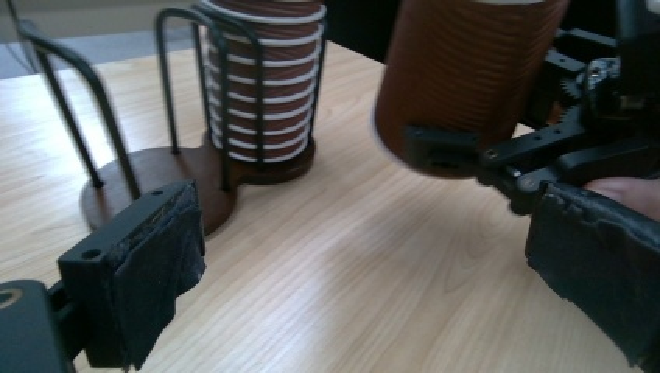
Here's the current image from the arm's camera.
- Tell me if the cup at (469, 80) is nearer to the camera than 100 mm.
- No
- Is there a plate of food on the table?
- No, there isn't any plate of food on the table.
- Given point (291, 215) and point (433, 302), return the one closer to the camera. Tell me briefly.
- Going with point (433, 302).
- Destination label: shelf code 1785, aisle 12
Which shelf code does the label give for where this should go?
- The label gives shelf code 1785.
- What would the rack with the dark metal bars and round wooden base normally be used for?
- It is normally used to hold stacks of cups neatly upright.
- Is it more than 400 mm from the camera to point (246, 182)?
- No
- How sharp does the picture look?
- Somewhat blurry and soft
